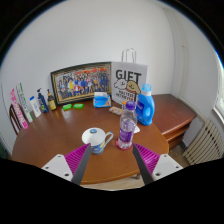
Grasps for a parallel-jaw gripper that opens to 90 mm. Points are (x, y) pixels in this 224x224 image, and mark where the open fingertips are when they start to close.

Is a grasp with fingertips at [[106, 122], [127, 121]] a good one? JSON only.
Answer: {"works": false, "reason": "finger_hits_object"}

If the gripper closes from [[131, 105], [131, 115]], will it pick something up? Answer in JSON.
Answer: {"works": true}

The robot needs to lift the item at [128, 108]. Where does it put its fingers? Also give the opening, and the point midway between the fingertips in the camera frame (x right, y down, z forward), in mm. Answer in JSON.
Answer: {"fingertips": [[118, 109], [140, 110]], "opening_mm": 77, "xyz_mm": [60, -6, 304]}

